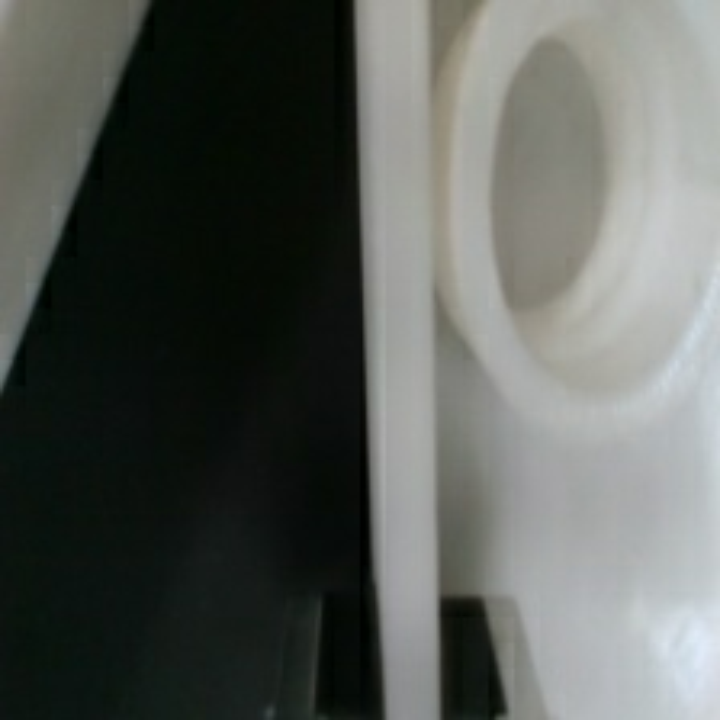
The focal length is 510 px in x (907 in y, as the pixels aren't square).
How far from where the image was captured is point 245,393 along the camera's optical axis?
0.104 m

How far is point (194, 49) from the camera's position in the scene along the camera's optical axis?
0.096 meters

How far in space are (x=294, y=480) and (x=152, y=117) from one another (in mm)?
49

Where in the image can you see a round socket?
[564, 339]

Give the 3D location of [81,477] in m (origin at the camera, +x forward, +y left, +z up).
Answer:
(0.102, 0.057, -0.014)

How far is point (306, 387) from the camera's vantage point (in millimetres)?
105

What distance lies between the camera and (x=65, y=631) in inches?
4.13

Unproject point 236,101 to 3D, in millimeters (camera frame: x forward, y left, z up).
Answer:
(98, 25, 27)

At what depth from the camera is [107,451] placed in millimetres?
102

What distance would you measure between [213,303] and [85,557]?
40mm

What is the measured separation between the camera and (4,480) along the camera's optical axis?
100 mm

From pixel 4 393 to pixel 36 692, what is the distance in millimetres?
36

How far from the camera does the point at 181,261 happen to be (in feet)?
0.328

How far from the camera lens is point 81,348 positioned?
10.0cm
